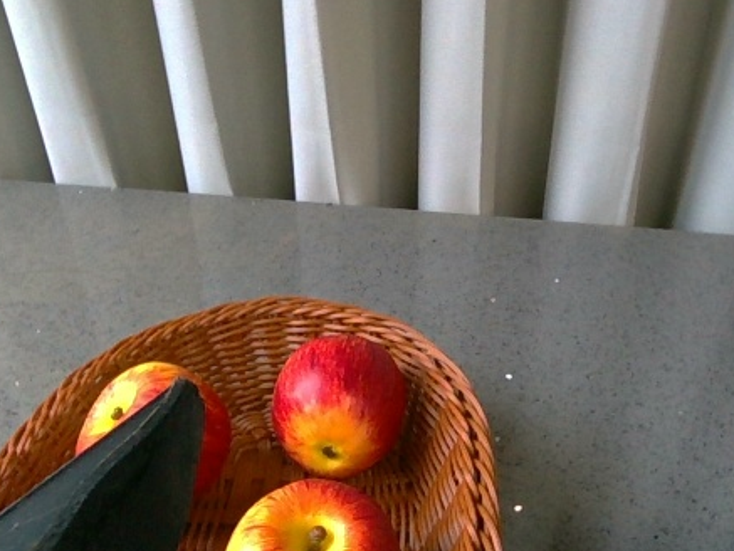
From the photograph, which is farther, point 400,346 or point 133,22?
point 133,22

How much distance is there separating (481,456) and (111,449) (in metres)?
0.252

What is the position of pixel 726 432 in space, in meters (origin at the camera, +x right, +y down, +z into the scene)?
(0.231, 0.101, 0.417)

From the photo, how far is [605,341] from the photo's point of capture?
498 millimetres

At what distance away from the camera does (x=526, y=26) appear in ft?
1.916

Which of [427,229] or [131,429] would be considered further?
[427,229]

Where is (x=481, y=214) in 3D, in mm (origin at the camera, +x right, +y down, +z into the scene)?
(116, -62, 670)

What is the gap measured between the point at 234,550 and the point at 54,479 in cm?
20.4

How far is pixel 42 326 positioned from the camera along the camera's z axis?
1.753 feet

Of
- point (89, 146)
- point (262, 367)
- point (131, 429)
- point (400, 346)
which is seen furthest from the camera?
point (89, 146)

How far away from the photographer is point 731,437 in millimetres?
414

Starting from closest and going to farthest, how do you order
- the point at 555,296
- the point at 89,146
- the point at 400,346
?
the point at 400,346, the point at 555,296, the point at 89,146

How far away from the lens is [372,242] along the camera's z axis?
63.5 cm

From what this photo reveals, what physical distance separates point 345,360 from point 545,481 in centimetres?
14.7

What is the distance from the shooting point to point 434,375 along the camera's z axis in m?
0.365

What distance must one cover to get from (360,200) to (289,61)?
0.514 feet

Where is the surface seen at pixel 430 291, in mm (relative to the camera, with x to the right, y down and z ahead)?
(54, 13, 561)

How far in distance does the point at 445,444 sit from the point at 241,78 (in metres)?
0.445

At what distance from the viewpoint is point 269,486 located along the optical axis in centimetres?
37.4

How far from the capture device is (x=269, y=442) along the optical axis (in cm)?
40.2

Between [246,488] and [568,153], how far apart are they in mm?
433

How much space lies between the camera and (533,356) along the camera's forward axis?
48.5cm
